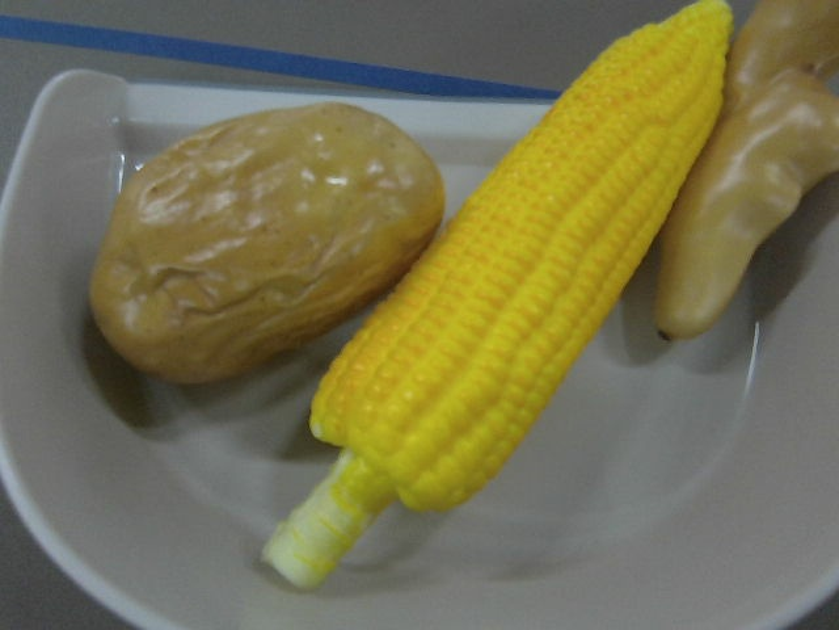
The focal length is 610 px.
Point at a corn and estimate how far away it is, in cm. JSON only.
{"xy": [525, 289], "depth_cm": 14.3}
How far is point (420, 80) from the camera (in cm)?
22.5
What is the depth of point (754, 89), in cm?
17.5
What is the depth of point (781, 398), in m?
0.176
